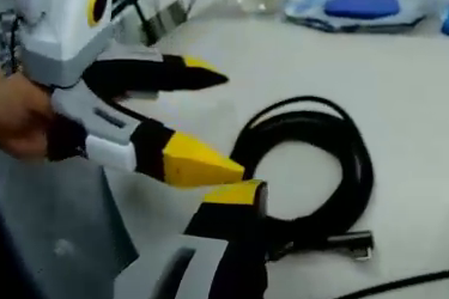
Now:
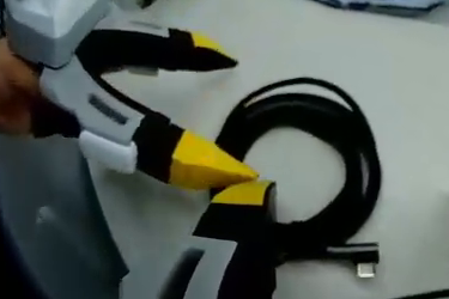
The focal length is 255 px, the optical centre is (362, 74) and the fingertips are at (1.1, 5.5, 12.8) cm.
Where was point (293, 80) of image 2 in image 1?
[291, 100]
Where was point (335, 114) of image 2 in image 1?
[328, 124]
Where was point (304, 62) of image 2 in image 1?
[302, 84]
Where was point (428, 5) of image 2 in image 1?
[413, 20]
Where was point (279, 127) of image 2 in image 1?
[282, 142]
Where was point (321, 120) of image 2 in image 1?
[317, 131]
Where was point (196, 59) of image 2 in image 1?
[192, 80]
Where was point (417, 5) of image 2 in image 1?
[403, 21]
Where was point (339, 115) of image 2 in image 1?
[331, 124]
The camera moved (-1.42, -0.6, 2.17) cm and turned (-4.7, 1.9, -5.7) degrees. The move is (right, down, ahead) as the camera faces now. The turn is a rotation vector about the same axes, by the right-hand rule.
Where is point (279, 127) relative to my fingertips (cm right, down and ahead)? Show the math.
In image 1: (282, 142)
Lens distortion: too large to triangulate
Estimated depth ≈ 16.3 cm
Right of the camera ≈ -5.6 cm
Down from the camera ≈ 3.6 cm
From the fingertips = (right, down, depth) − fingertips = (-5.6, 3.6, 16.3) − (1.1, 5.5, 12.8) = (-6.7, -1.9, 3.5) cm
Between the fingers? no
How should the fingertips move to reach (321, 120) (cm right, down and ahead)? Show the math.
In image 1: (317, 131)
Lens distortion: small
Without the rotation = (317, 131) rotated by (4.7, -1.9, 5.7) degrees = (305, 105)
Disparity in x = 305 − 321 = -16 px
Pixels from centre = 305 − 362 = -57 px
Depth = (focal length × move right − pixels from centre × move ahead) / disparity = (255 × (-1.42) − (-57) × 2.17) / (-16) = (-362.1 − (-123.69)) / (-16) = -238.41 / (-16) = 14.9 cm
Right of the camera = (x − centre x) × depth / focal length = (321 − 362) × 14.9 / 255 = -2.4 cm
Down from the camera = (y − centre y) × depth / focal length = (120 − 74) × 14.9 / 255 = 2.7 cm
From the fingertips = (right, down, depth) − fingertips = (-2.4, 2.7, 14.9) − (1.1, 5.5, 12.8) = (-3.5, -2.8, 2.1) cm
Between the fingers? no
